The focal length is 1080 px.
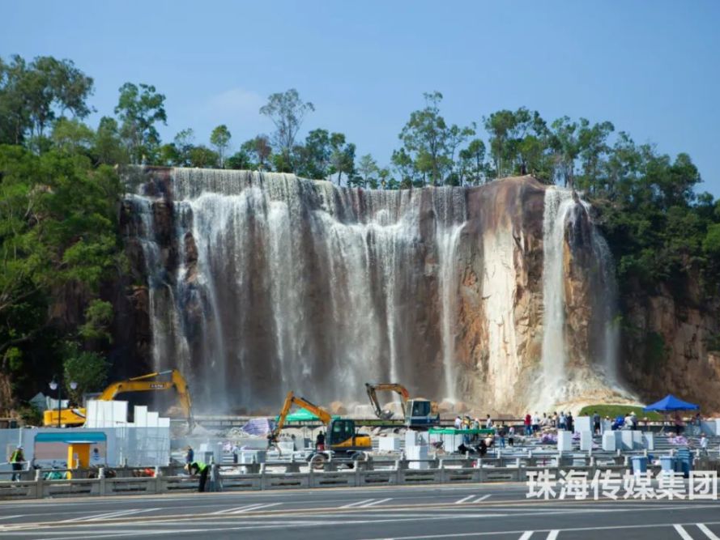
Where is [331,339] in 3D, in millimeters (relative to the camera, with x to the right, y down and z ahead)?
(-2038, 5007, 77800)

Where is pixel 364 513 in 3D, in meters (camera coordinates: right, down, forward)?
(0.09, 5.72, 25.42)

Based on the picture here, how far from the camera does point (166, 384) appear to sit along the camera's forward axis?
56.7 metres

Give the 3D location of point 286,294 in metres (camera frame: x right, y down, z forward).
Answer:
(-5.19, 1.71, 76.15)

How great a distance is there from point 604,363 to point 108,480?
52.5m

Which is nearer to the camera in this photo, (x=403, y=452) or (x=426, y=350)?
(x=403, y=452)

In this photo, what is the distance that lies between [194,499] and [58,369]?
35.9m

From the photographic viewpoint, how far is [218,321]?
73.2m

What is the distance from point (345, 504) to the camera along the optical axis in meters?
28.3

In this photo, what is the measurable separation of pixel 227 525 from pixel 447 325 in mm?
57883

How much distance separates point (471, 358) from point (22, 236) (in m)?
34.4

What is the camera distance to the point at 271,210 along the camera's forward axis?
76020 mm

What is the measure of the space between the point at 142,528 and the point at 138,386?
34.3 m

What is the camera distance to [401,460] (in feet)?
121

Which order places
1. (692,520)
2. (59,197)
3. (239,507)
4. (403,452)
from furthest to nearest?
(59,197)
(403,452)
(239,507)
(692,520)

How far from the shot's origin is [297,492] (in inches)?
1326

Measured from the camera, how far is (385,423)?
202 feet

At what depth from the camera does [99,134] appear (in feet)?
246

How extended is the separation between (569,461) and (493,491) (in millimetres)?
6414

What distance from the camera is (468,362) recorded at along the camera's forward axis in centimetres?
7868

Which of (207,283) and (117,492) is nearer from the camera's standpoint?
(117,492)

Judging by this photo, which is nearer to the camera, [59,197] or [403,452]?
[403,452]

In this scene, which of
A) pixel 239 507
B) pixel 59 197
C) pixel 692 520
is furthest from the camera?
pixel 59 197
